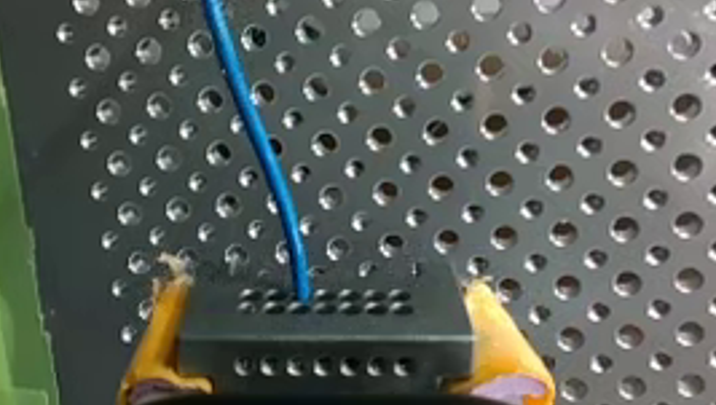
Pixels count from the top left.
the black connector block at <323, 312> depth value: 11.4 centimetres
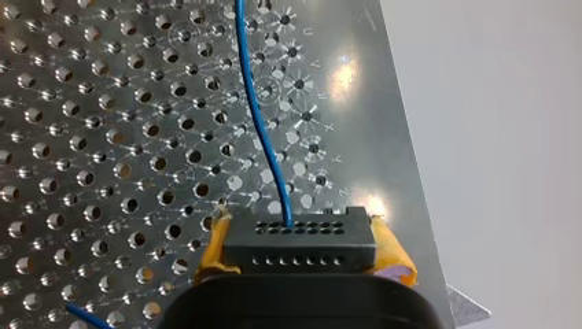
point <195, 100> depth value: 24.2 centimetres
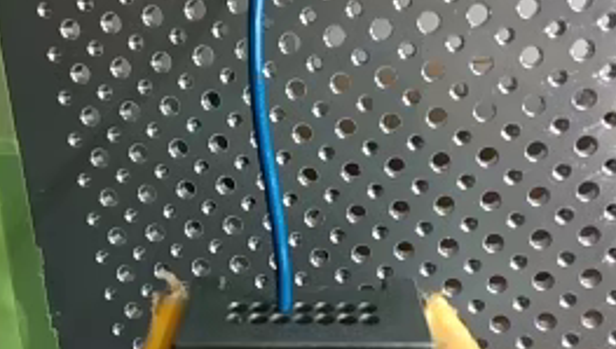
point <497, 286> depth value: 32.8 centimetres
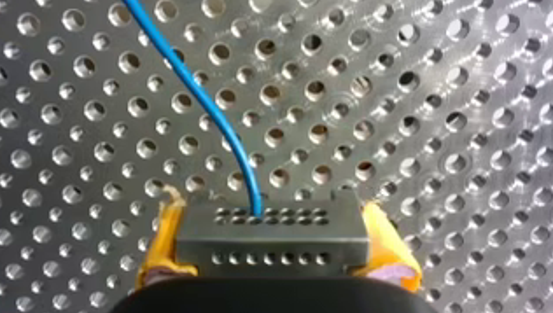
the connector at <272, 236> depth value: 11.1 centimetres
